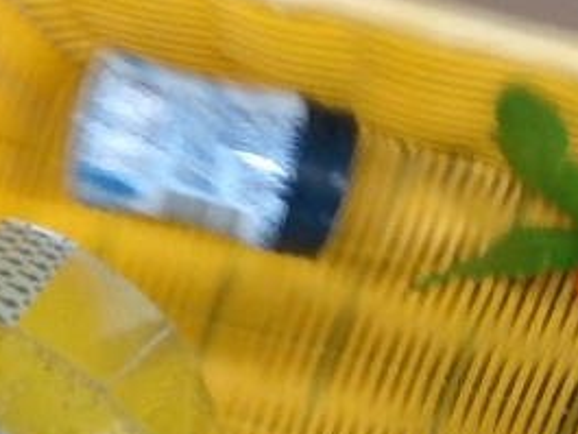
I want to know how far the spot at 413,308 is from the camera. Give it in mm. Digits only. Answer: 301
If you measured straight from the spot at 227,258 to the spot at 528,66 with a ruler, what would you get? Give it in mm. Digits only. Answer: 122
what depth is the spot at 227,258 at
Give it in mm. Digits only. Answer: 298
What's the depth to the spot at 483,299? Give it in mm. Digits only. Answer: 301
